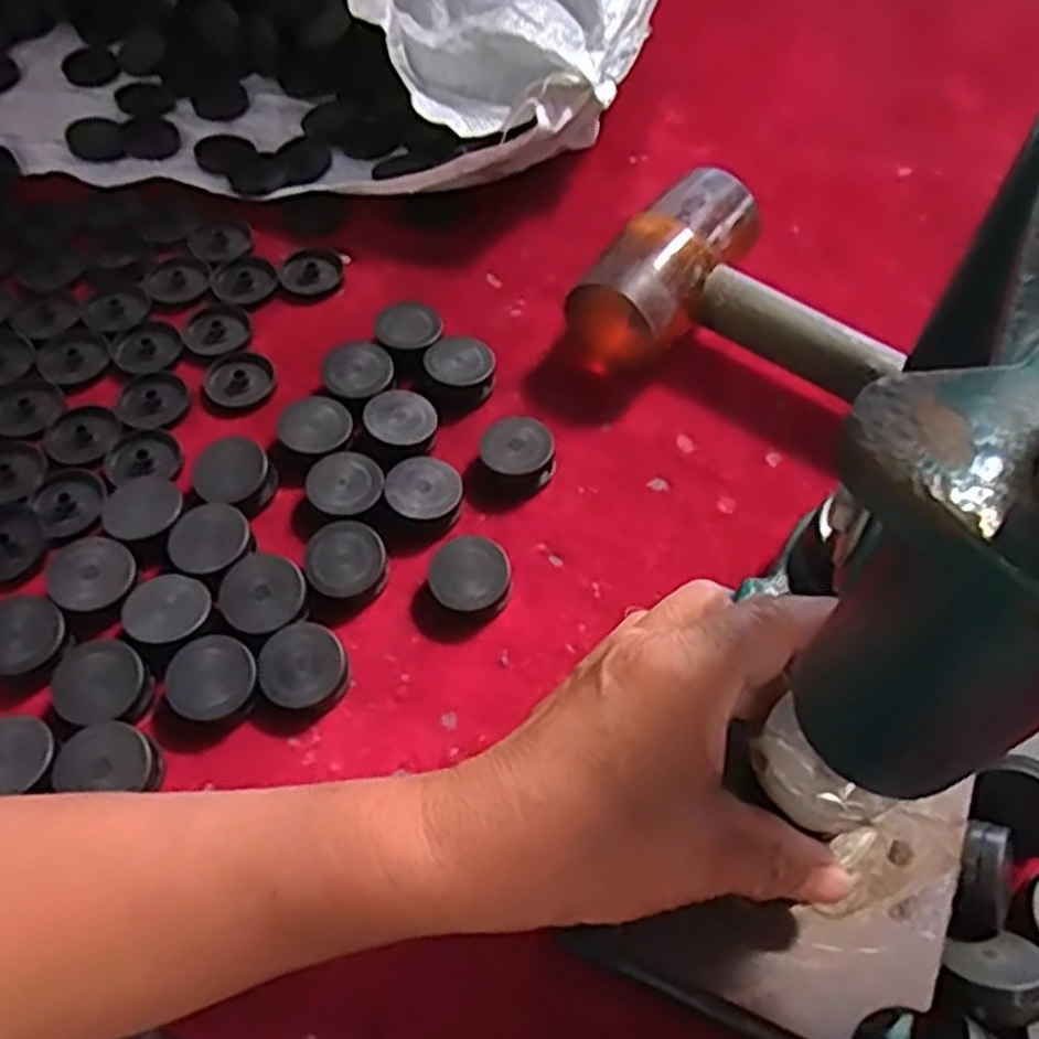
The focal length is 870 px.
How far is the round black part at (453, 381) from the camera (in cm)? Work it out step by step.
Opposite edges: (456, 336), (456, 416)
True span ≈ 3.8 cm
Apparent span = 416 - 336 = 80 px
Depth = focal length · true span / apparent span = 870 · 3.8 / 80 = 41.3 cm
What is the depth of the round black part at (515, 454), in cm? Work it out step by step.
Opposite edges: (477, 454), (555, 454)
True span ≈ 3.5 cm
Apparent span = 555 - 477 = 78 px
Depth = focal length · true span / apparent span = 870 · 3.5 / 78 = 39.0 cm
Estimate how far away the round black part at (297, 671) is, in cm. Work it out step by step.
Opposite edges: (257, 666), (348, 666)
True span ≈ 3.6 cm
Apparent span = 348 - 257 = 91 px
Depth = focal length · true span / apparent span = 870 · 3.6 / 91 = 34.4 cm
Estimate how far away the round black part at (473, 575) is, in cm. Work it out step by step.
Opposite edges: (426, 575), (510, 575)
True span ≈ 3.5 cm
Apparent span = 510 - 426 = 84 px
Depth = focal length · true span / apparent span = 870 · 3.5 / 84 = 36.2 cm
